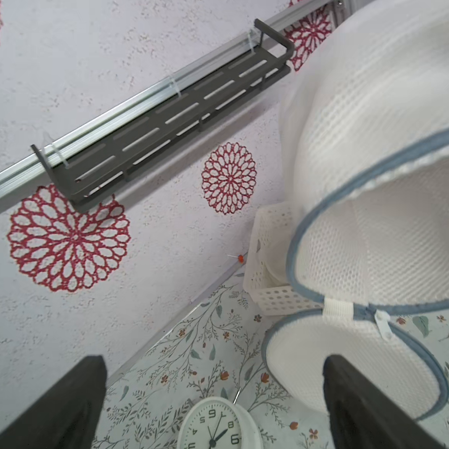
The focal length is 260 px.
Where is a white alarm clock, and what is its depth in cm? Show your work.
Position in the image: (218, 429)
Edge pixels: (181, 425), (256, 425)
Size in pixels = 256 - 181 = 75 px
Physical size ≈ 10.5 cm
Depth = focal length * physical size / size in pixels = 260 * 10.5 / 75 = 36.4 cm
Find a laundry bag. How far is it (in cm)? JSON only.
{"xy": [379, 149], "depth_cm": 13.3}
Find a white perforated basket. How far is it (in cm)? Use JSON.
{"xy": [277, 216], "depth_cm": 65.3}
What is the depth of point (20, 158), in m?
0.420
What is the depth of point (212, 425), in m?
0.357
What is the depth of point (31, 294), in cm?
48.9
